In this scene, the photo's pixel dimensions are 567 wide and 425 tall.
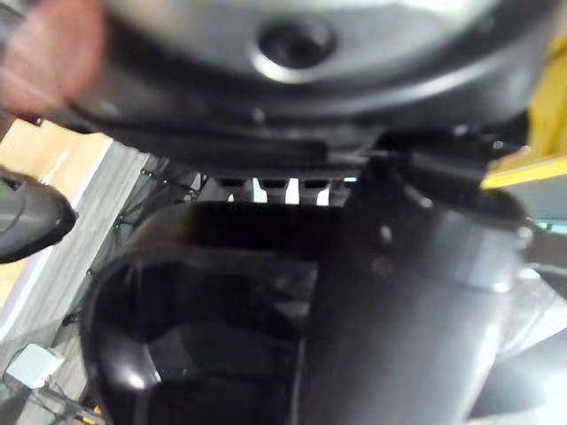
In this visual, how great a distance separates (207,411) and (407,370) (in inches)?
4.18

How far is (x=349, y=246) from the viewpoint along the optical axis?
0.062m

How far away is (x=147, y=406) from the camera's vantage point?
4.75 inches

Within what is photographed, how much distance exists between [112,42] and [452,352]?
0.078m

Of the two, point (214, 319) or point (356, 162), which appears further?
point (214, 319)

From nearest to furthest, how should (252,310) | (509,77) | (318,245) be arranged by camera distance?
(509,77), (318,245), (252,310)

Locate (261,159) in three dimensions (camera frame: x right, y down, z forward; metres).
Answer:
(-0.008, -0.016, 0.062)

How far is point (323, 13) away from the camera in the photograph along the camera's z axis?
3.7 cm

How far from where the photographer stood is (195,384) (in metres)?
0.124

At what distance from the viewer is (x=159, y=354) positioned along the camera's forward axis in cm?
12.1

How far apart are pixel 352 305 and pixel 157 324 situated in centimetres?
10.0

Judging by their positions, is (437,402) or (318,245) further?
(318,245)

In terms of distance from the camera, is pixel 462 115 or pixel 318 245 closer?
pixel 462 115

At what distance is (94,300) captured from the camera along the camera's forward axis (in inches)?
3.68

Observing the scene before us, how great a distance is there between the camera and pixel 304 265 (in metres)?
0.080

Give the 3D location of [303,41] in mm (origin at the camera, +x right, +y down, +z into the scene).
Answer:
(1, -28, 40)

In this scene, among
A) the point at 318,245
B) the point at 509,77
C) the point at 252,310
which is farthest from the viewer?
the point at 252,310

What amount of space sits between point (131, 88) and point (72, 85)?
12 mm

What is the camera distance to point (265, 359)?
117 millimetres

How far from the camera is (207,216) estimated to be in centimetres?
9.7

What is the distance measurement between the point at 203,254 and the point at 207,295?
37 millimetres

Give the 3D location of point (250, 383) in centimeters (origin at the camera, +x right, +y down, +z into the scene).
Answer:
(-2.1, 7.2, 12.1)

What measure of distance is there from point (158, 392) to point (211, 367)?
0.088ft
